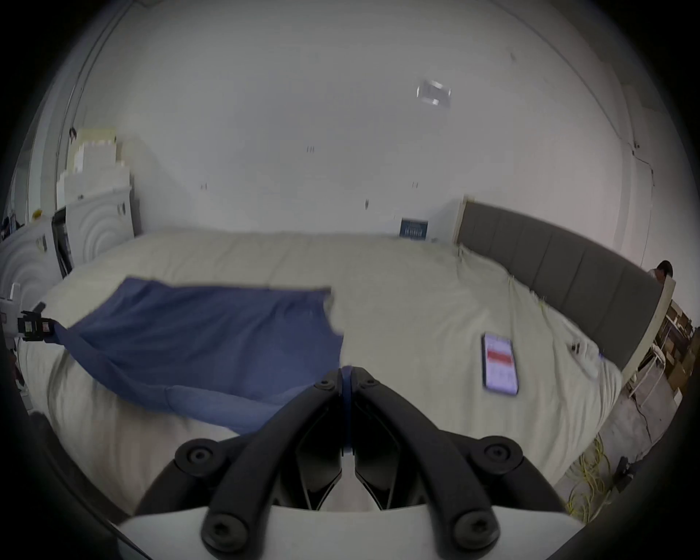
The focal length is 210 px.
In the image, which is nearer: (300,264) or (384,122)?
(300,264)

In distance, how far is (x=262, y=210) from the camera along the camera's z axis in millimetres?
1064

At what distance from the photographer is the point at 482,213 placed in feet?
3.01

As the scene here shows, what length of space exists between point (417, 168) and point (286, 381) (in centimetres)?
121.6

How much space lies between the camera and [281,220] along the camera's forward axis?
3.617 ft

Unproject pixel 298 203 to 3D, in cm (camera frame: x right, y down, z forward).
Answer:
(-29.0, -42.4, 107.6)

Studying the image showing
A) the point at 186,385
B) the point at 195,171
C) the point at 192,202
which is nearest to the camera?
the point at 186,385

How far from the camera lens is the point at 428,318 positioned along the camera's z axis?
45.4 cm

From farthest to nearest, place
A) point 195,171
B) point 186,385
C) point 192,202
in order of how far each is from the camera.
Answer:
1. point 192,202
2. point 195,171
3. point 186,385

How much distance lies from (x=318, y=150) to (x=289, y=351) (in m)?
1.04

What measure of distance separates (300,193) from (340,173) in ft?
0.80

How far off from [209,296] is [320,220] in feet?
2.71

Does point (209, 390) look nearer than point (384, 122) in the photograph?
Yes

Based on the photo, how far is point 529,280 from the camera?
60.2 centimetres

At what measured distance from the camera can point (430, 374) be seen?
12.32 inches

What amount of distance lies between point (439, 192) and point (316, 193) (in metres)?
0.74

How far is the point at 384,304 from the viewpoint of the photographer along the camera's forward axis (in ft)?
1.62

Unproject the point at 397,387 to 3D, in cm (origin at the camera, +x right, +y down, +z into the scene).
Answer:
(7.3, 16.5, 28.9)

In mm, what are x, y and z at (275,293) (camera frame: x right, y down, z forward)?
(-175, 29, 465)

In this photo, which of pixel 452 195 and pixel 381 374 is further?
pixel 452 195

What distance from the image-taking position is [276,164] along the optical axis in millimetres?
968

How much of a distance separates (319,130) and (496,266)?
109.2 cm

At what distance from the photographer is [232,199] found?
101.0 centimetres
